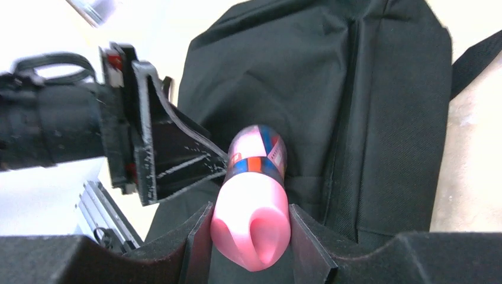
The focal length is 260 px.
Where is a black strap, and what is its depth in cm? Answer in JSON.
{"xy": [478, 56], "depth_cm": 22.1}
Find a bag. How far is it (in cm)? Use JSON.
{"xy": [330, 70], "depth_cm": 20.2}
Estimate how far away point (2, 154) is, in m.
0.153
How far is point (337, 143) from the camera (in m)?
0.194
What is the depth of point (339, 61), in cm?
19.9
